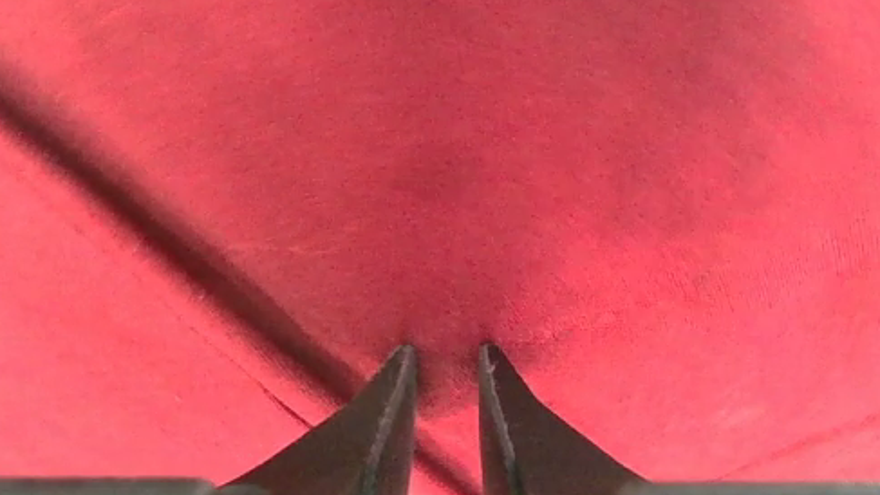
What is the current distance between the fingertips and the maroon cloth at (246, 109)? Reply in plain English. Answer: The gap between the jaw tips and the maroon cloth at (246, 109) is about 0.06 meters.
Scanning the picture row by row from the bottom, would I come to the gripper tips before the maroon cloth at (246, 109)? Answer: Yes.
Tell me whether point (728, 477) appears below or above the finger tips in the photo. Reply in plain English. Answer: Point (728, 477) appears below the finger tips in the photo.
